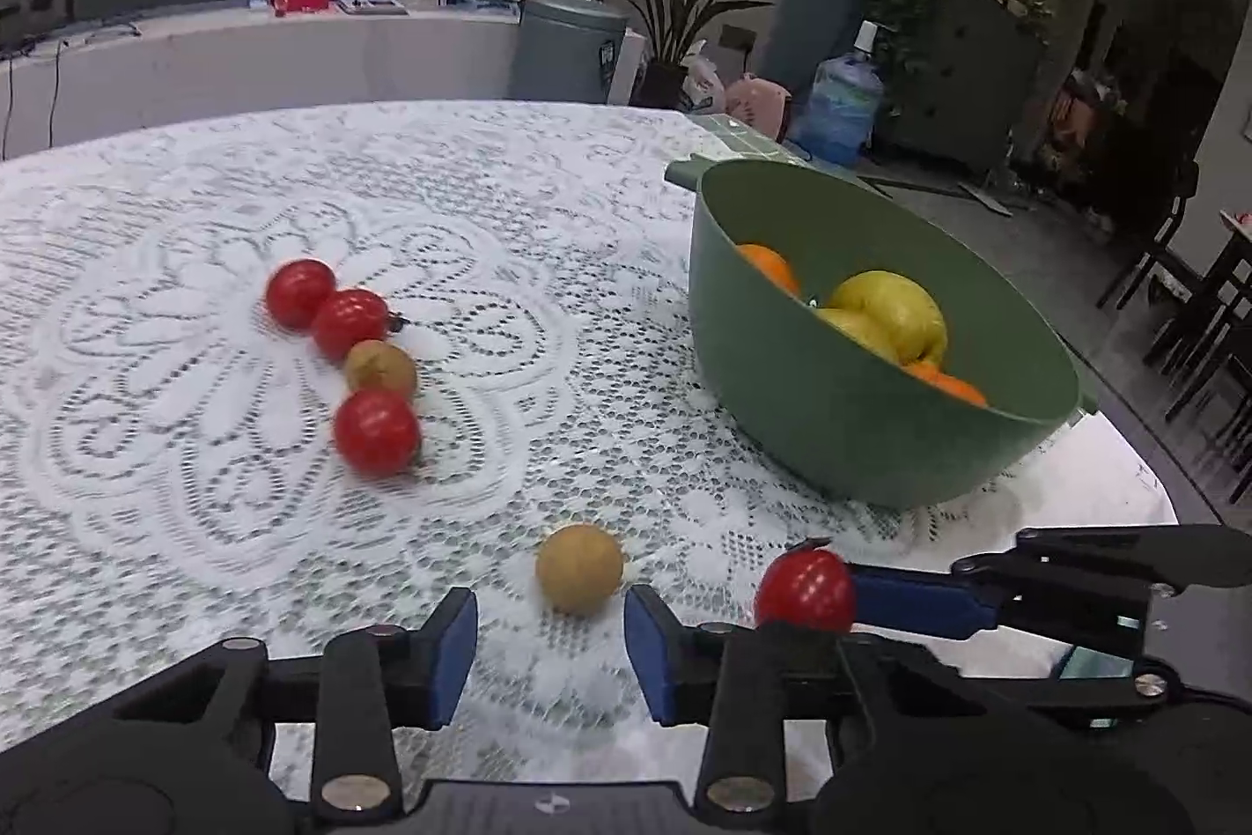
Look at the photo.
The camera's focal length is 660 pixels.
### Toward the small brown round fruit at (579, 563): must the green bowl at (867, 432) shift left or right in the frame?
left

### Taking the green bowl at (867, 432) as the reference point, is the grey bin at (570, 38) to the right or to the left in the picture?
left

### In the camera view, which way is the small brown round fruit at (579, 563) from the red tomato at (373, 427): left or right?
right

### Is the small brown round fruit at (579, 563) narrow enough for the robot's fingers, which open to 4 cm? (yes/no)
Yes.

